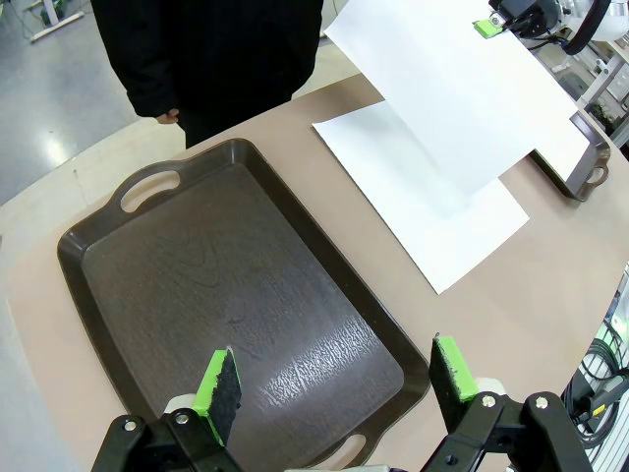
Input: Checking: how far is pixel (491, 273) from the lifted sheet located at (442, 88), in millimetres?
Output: roughly 253 mm
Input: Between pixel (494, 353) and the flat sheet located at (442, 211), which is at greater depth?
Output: the flat sheet located at (442, 211)
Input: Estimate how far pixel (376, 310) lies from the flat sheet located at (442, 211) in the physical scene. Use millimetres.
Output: roughly 185 mm
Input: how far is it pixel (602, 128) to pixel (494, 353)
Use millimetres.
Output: roughly 2686 mm
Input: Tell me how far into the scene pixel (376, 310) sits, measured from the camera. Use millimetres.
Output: roughly 384 mm
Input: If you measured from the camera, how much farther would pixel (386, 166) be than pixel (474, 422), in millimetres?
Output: roughly 411 mm
